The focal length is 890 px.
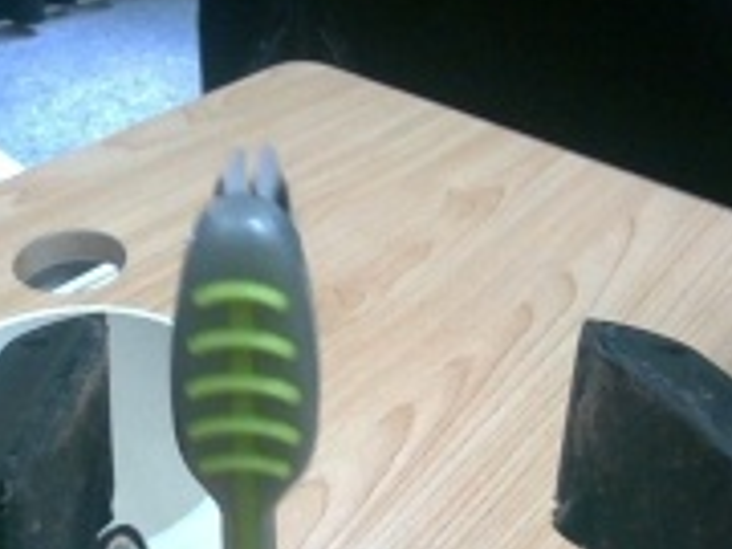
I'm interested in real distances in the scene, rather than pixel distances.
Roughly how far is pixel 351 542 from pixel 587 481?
179mm

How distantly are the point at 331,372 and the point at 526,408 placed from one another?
73 millimetres

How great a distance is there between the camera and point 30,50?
2.113 meters

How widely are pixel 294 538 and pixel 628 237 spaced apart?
0.785 ft

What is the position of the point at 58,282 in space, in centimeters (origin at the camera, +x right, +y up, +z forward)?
(-14.0, -0.4, 39.0)

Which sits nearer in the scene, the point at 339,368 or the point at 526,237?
the point at 339,368

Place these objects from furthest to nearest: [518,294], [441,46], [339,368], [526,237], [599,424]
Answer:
[441,46]
[526,237]
[518,294]
[339,368]
[599,424]

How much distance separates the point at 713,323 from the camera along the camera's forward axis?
38.1 cm

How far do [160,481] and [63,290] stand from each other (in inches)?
7.60

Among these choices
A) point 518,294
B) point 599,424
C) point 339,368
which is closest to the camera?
point 599,424

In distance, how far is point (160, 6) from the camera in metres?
2.423

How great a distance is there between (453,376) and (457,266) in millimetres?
76

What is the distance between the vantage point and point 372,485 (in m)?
0.289

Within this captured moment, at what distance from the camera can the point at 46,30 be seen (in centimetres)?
223.3

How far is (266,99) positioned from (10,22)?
6.470 feet

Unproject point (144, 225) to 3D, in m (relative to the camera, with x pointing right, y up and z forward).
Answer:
(-0.105, 0.023, 0.411)

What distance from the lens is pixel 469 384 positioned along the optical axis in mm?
335

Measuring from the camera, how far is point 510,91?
148.9 cm

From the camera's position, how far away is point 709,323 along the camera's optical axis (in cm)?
38.1

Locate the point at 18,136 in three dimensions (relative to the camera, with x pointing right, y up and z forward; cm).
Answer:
(-70.8, 28.1, 175.6)

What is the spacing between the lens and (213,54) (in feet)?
4.952

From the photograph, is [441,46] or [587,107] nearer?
[587,107]

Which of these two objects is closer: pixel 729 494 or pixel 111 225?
pixel 729 494
